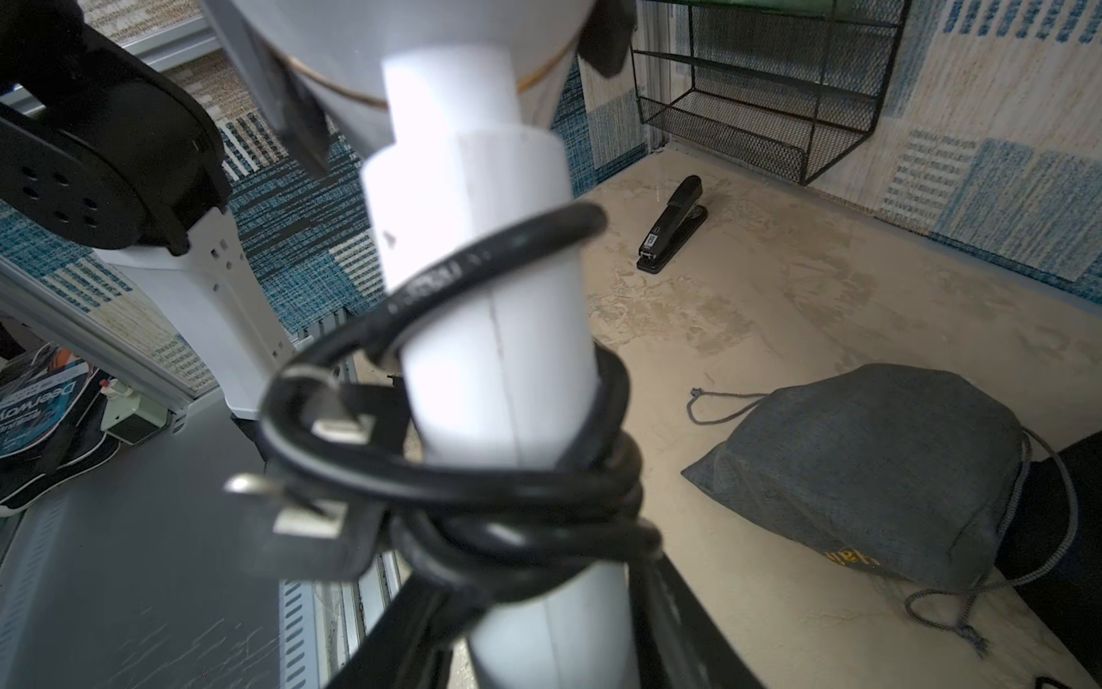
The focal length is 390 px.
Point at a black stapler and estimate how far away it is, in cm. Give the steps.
Pixel: (683, 216)
Opposite edges: (645, 271), (702, 187)
Size in the image = sqrt((702 - 645)^2 + (271 - 187)^2) = 102 px
Real size: about 15.4 cm
Depth = focal length * real size / size in the image = 390 * 15.4 / 102 = 58.9 cm
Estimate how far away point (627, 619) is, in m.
0.08
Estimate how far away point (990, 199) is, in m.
0.44
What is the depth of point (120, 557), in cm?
51.3
